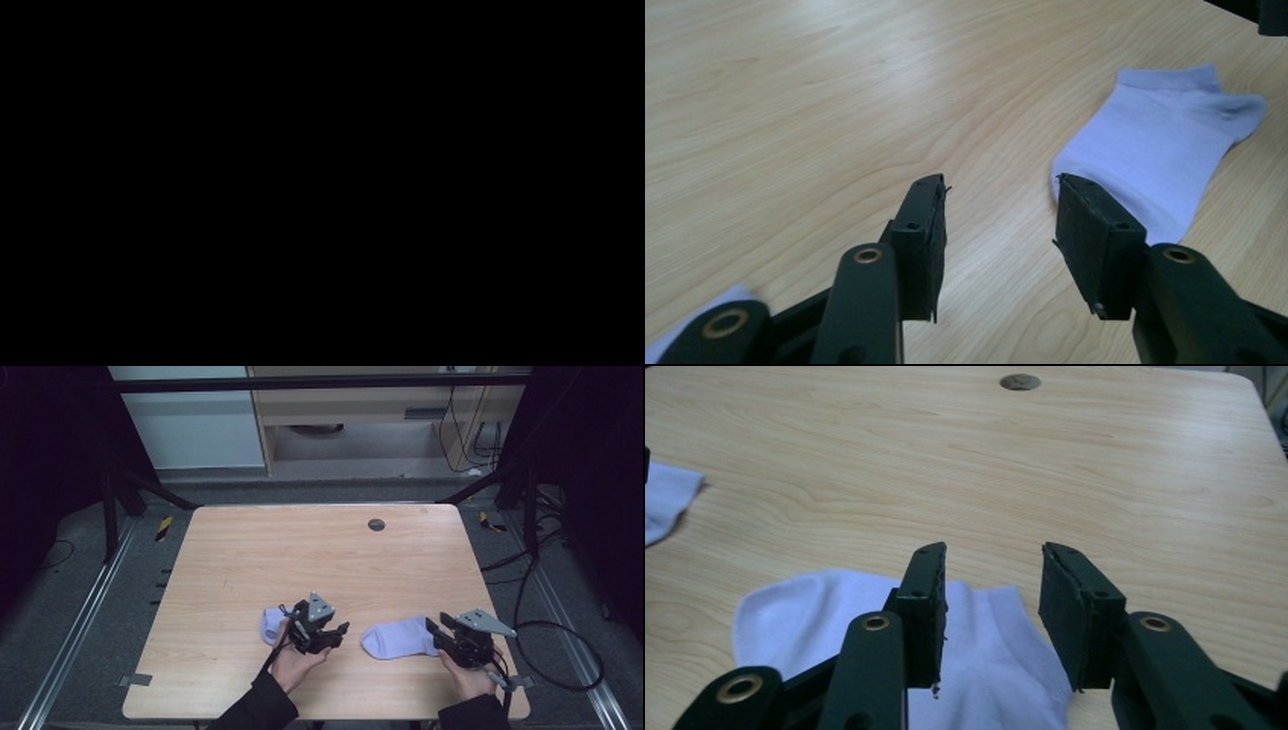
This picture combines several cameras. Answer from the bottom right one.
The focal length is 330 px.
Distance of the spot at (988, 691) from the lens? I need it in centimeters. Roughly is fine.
Roughly 15 centimeters from the viewpoint.

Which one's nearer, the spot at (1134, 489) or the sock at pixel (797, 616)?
The sock at pixel (797, 616) is nearer the lens.

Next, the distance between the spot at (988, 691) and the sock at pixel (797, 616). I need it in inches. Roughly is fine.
approx 4 inches

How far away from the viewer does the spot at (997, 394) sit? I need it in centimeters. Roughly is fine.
Estimated at 38 centimeters.

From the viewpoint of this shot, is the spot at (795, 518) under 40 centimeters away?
yes

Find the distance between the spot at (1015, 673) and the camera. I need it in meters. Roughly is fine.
Roughly 0.16 meters.

